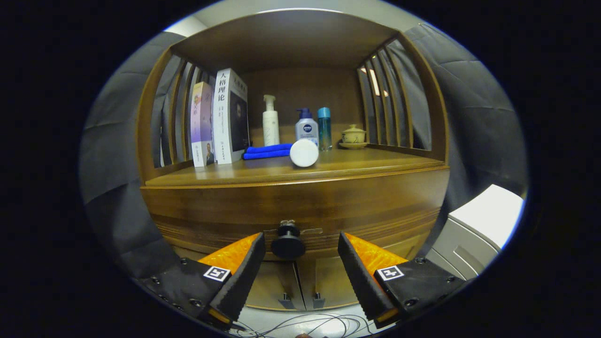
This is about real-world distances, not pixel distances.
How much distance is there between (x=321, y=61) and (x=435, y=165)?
495 mm

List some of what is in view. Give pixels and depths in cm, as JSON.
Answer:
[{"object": "countertop", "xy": [291, 174], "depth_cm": 16.2}]

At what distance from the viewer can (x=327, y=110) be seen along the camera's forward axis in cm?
37.8

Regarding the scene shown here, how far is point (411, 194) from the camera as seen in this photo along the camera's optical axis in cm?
16.9

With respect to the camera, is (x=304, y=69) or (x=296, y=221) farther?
(x=304, y=69)

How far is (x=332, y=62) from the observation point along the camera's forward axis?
387 millimetres

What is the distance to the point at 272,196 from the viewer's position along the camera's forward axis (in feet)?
0.513

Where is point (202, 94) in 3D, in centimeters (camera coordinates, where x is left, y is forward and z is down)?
(23.2, 24.2, -21.0)

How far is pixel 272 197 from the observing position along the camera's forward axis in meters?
0.156

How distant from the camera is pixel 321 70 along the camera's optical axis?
42.9cm

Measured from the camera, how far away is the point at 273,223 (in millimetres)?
163

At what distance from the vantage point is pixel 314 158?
185mm

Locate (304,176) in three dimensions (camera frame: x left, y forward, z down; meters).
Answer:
(0.000, 0.162, 0.001)

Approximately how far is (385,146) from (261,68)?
504mm

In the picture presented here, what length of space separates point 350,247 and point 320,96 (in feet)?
1.677

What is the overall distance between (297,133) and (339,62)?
0.352 metres

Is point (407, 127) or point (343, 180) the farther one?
point (407, 127)

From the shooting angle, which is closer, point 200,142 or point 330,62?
point 200,142
